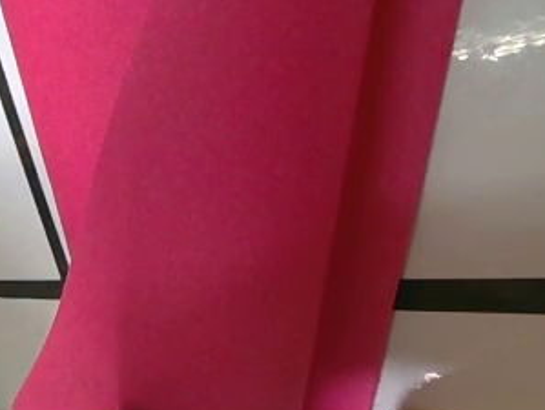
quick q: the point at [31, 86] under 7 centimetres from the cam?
Nope.
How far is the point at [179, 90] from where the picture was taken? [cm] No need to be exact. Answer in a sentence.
The point at [179, 90] has a depth from the camera of 8 centimetres.
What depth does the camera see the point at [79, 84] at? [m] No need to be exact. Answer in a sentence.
Along the camera's viewing axis, the point at [79, 84] is 0.11 metres out.
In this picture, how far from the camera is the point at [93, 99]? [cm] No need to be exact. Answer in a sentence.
Relative to the camera, the point at [93, 99] sits at a depth of 10 centimetres.
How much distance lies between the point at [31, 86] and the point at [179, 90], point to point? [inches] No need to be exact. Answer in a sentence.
The point at [31, 86] and the point at [179, 90] sit about 2 inches from each other.
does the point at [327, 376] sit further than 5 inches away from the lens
Nope.
